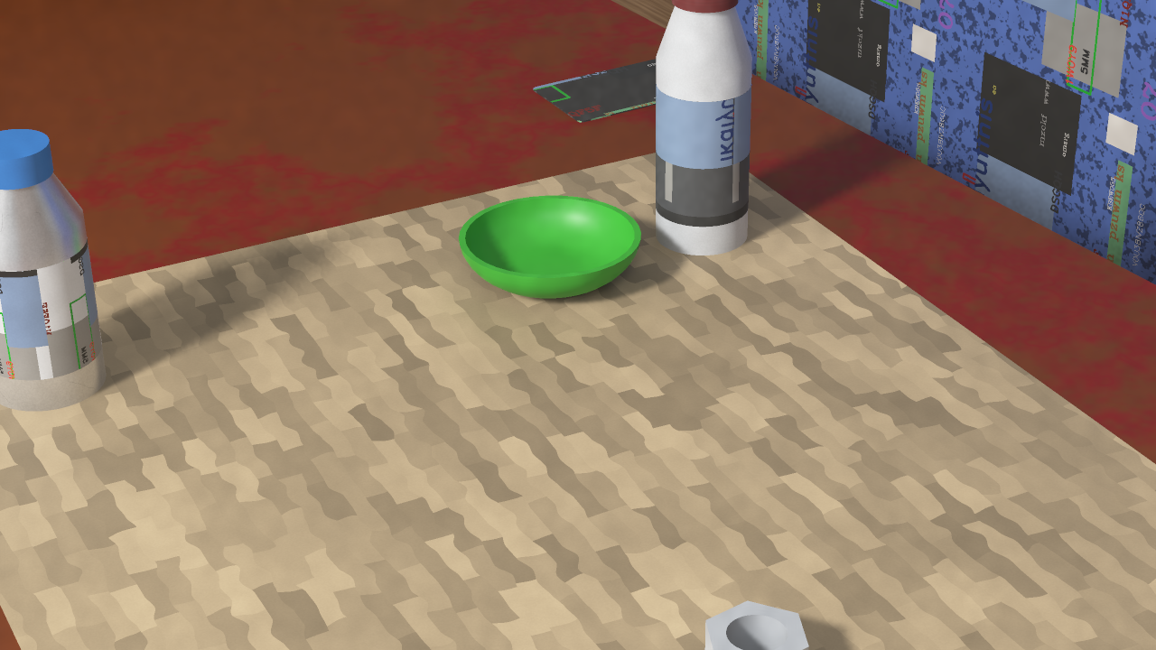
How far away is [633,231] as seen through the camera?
38.68 inches

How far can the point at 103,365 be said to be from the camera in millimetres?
911

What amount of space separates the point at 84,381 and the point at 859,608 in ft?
1.119

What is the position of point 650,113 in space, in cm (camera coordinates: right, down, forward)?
(3.9, -11.3, 115.3)

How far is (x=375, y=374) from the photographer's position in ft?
3.003

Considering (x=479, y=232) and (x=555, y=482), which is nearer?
(x=555, y=482)

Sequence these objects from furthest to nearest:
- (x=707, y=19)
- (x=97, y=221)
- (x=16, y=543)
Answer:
(x=97, y=221)
(x=707, y=19)
(x=16, y=543)

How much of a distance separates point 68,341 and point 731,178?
30.9 centimetres

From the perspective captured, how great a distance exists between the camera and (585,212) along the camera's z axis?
3.316 feet

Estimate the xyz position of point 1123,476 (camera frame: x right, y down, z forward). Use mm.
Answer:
(213, 59, 839)

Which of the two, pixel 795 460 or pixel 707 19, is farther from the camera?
pixel 707 19

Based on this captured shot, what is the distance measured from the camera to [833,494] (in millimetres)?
831

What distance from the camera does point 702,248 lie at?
3.297ft

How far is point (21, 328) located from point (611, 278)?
0.257 metres

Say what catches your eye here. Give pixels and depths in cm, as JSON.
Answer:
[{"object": "card", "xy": [604, 91], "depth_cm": 117.7}]

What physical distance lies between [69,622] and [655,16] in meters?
2.403

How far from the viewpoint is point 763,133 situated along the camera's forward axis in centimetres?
112.8

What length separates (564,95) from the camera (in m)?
1.174
